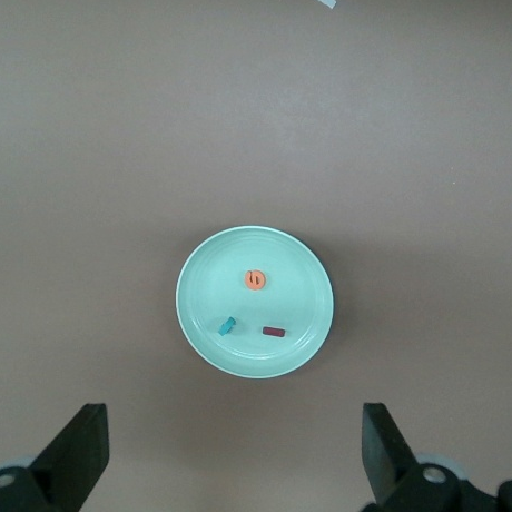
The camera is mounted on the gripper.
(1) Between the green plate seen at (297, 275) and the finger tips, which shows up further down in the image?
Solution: In the image, the finger tips appear further down.
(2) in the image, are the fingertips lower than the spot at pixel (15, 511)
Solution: No.
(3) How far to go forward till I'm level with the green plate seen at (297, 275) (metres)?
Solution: Something like 0.377 m.
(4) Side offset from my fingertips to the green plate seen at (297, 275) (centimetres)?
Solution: Best guess: 5.2 cm right.
